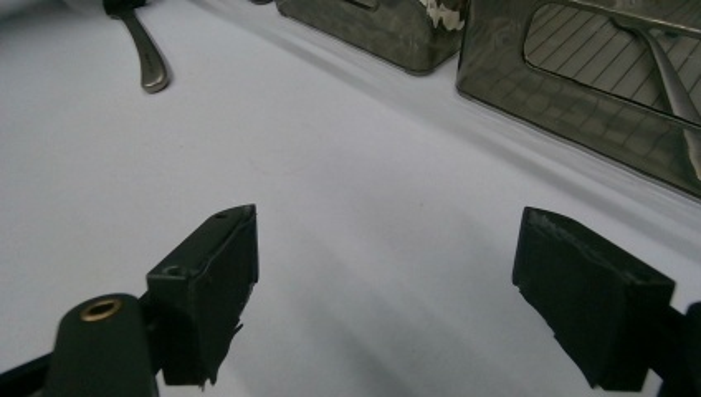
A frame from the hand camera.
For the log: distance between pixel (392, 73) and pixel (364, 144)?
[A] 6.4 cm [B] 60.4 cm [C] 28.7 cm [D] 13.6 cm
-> A
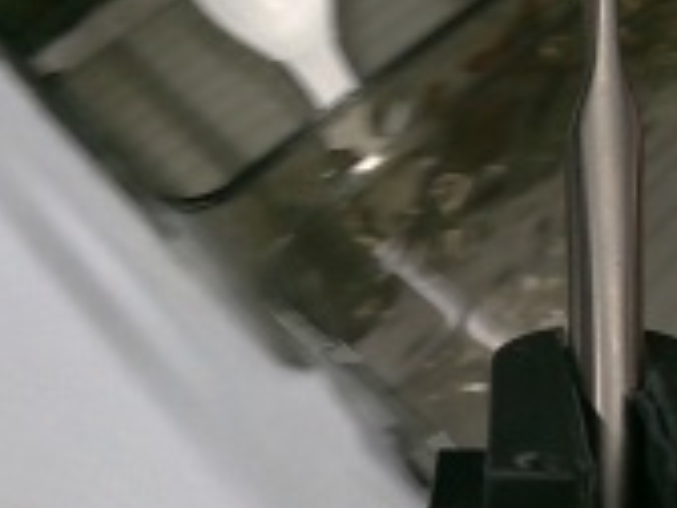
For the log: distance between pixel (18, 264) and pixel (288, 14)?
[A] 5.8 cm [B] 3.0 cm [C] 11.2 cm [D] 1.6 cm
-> C
